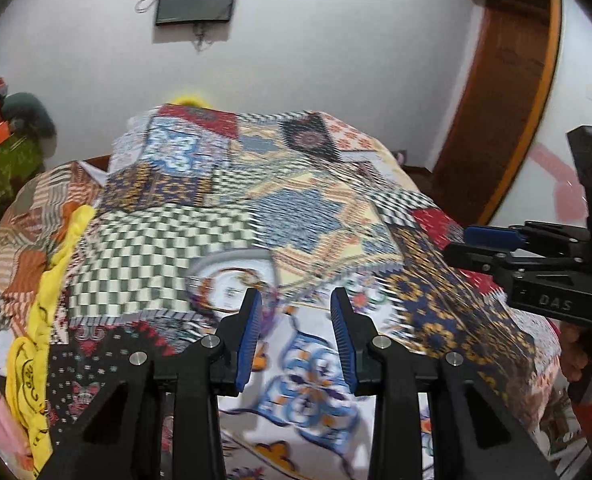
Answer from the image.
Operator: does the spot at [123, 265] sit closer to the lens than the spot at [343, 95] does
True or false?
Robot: true
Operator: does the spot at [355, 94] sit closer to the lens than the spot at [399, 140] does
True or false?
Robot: true
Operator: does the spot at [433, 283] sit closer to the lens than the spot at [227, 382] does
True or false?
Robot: false
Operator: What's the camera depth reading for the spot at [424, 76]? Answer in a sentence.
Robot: Relative to the camera, the spot at [424, 76] sits at a depth of 4.5ft.
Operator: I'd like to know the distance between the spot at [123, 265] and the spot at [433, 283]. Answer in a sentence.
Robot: The distance from the spot at [123, 265] to the spot at [433, 283] is 1.2ft.
